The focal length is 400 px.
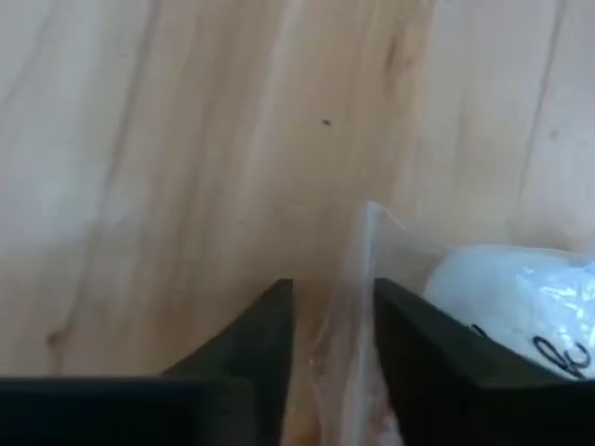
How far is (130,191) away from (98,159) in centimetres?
1.1

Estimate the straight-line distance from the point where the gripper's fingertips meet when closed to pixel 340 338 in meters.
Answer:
0.014

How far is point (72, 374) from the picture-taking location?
9.9cm

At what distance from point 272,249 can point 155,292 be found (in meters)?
0.032

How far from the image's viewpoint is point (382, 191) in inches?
4.65

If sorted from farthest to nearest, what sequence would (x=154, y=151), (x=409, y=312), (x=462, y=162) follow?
(x=462, y=162) > (x=154, y=151) > (x=409, y=312)

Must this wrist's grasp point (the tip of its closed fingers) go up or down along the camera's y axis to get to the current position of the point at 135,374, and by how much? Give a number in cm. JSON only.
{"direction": "down", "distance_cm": 1.9}

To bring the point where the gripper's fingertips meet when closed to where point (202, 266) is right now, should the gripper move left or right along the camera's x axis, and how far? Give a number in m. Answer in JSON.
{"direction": "left", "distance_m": 0.036}

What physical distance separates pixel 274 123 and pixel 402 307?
0.059 m

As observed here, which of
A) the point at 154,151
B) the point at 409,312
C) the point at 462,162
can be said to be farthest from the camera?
the point at 462,162

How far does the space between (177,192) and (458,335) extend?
74mm

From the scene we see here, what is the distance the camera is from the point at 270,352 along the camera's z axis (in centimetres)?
6.6

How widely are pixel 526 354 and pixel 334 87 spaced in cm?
8.6

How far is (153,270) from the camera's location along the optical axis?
0.103 meters

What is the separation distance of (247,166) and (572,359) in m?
0.097

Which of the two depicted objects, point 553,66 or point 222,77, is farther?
point 553,66

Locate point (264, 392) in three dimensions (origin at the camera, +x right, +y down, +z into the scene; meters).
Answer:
(-0.005, 0.026, 0.061)

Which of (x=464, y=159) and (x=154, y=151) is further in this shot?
(x=464, y=159)

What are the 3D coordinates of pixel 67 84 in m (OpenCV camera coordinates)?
(-0.057, -0.034, 0.099)

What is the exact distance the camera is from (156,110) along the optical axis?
10.4 centimetres

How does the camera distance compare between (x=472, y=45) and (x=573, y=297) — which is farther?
(x=472, y=45)

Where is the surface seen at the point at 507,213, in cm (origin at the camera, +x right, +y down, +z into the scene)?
(6.8, -0.3, 12.8)

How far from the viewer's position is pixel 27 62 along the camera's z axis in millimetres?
97

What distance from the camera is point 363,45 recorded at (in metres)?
0.117

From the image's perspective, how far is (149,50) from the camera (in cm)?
10.3

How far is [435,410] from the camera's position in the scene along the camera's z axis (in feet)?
0.225

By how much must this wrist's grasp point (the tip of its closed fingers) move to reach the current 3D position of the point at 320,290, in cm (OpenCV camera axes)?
(-0.5, -0.1, 0.4)
